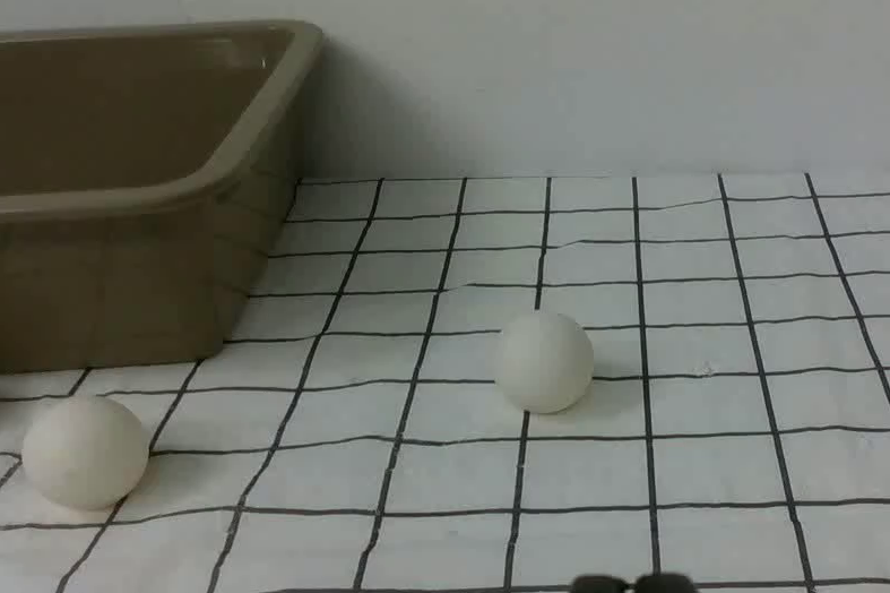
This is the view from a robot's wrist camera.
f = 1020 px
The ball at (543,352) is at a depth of 15 in.
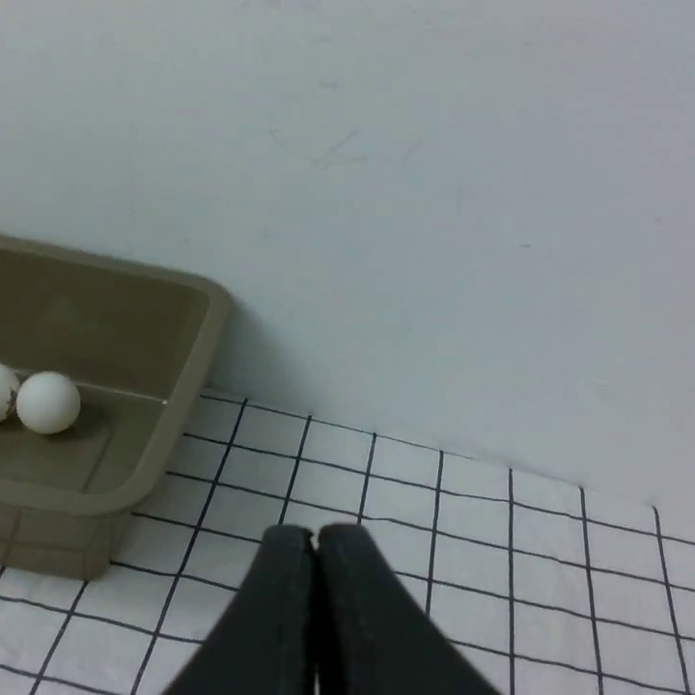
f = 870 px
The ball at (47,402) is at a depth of 22 in.
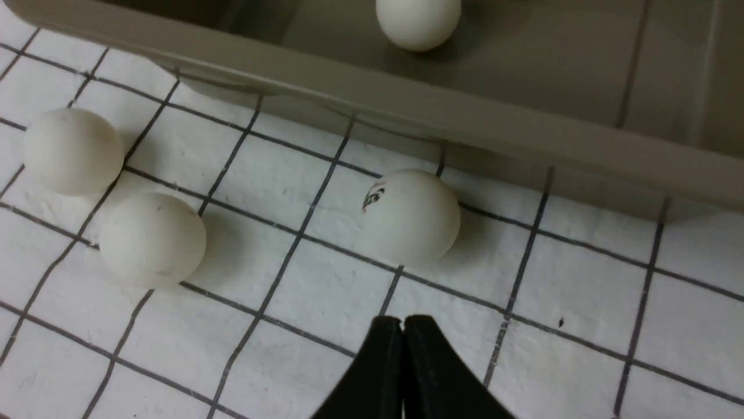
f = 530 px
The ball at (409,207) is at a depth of 8 in.
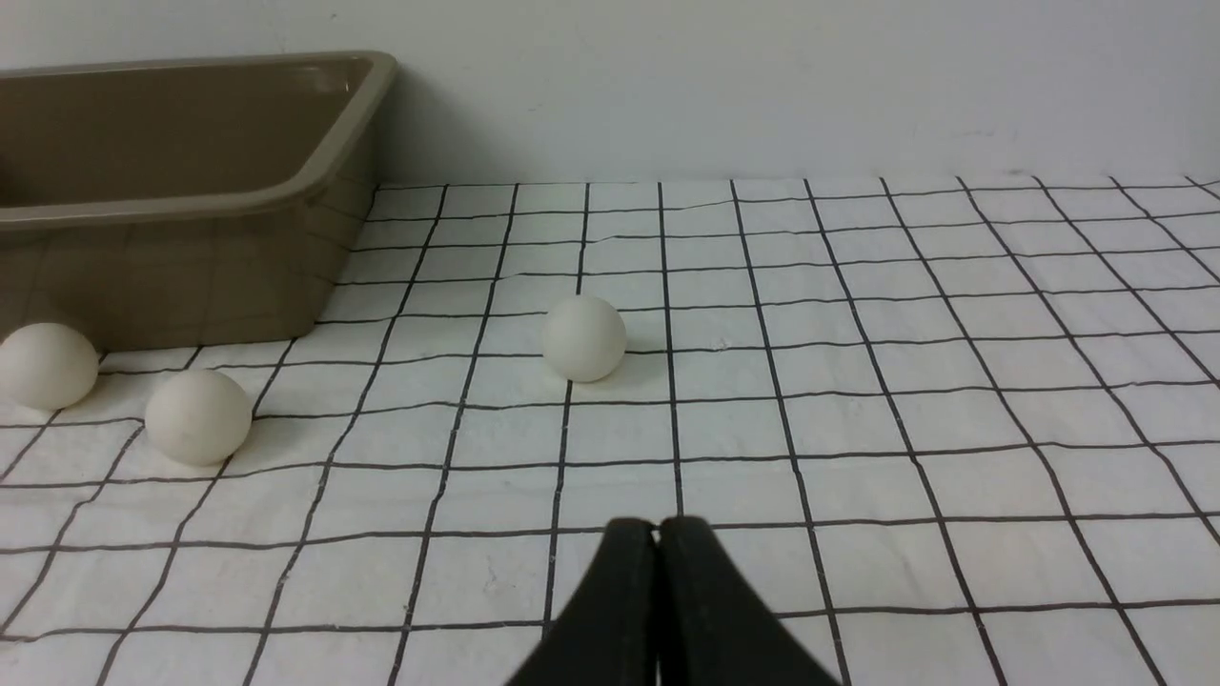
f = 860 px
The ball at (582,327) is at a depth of 15 in.
